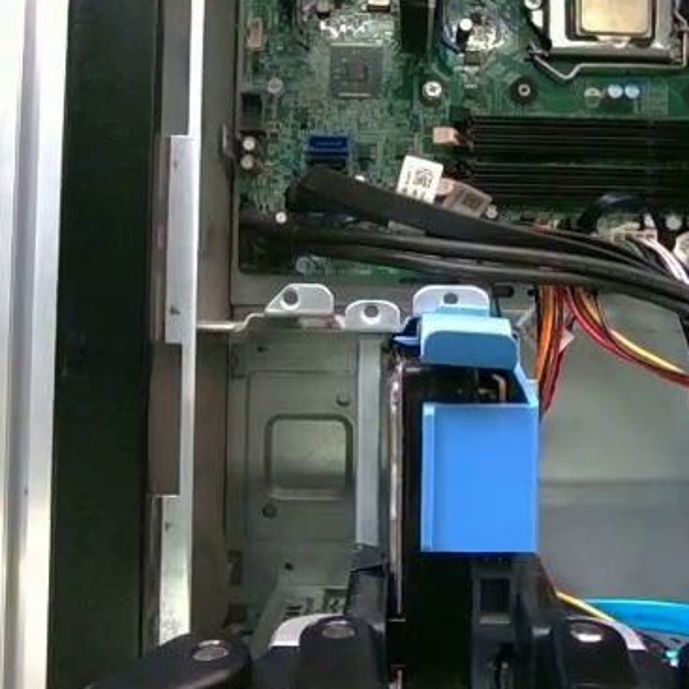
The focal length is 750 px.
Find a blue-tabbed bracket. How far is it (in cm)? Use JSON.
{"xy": [477, 444], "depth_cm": 12.5}
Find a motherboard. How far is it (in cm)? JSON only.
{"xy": [545, 27], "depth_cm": 31.4}
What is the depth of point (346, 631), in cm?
10.9
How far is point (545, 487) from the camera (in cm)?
32.3
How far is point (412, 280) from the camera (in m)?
0.313
